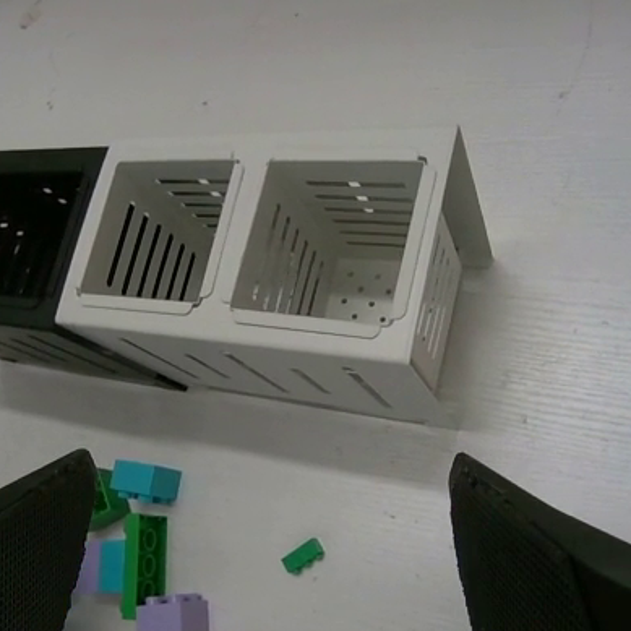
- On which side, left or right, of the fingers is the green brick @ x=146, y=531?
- left
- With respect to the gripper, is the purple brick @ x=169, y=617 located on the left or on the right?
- left
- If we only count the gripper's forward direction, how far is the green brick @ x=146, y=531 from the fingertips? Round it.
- 0.11 metres
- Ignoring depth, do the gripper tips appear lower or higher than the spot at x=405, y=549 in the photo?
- higher
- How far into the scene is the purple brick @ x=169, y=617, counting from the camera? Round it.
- 0.37 metres
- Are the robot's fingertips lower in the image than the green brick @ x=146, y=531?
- no
